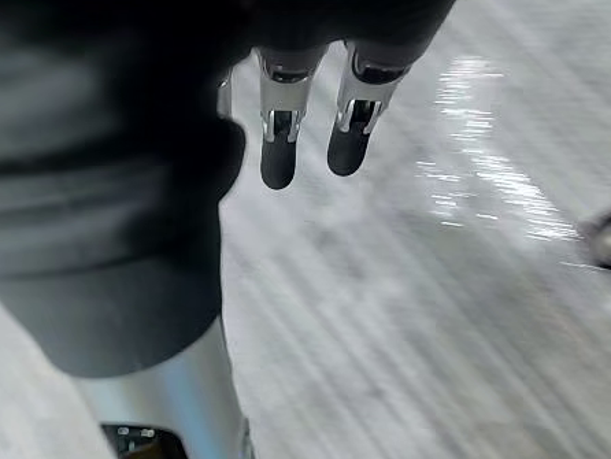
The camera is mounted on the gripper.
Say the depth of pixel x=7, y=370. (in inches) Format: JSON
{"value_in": 34.6}
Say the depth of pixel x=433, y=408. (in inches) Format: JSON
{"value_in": 24.1}
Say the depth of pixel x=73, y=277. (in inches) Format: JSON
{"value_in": 2.3}
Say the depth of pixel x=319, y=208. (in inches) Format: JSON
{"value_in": 26.1}
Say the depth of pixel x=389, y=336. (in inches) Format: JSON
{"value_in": 24.7}
